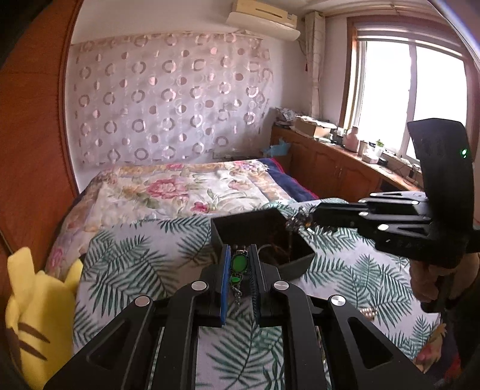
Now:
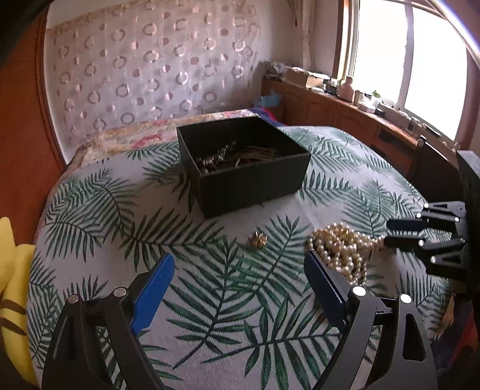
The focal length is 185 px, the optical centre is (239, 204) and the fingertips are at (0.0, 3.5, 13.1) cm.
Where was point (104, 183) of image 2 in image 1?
[142, 253]
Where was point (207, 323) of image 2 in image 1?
[239, 369]
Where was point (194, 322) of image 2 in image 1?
[230, 368]
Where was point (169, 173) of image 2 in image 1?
[202, 254]
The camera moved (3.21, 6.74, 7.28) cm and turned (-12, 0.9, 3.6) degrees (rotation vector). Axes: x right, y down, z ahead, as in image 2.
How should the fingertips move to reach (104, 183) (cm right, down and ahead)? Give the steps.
Same point in image 1: (142, 253)
Lens distortion: too large to triangulate
Estimated depth ≈ 22.3 cm
Right of the camera ≈ -20.4 cm
Down from the camera ≈ -3.1 cm
From the fingertips = (right, down, depth) − fingertips = (-20.4, -3.1, 22.3) − (0.0, 3.5, 13.1) = (-20.4, -6.6, 9.2) cm
Is that point where the fingertips would close? no
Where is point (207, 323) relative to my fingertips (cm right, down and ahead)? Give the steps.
Same point in image 1: (239, 369)
Lens distortion: too large to triangulate
Estimated depth ≈ 11.6 cm
Right of the camera ≈ -2.4 cm
Down from the camera ≈ 9.0 cm
From the fingertips = (right, down, depth) − fingertips = (-2.4, 9.0, 11.6) − (0.0, 3.5, 13.1) = (-2.4, 5.5, -1.5) cm
Is that point where the fingertips would close? no
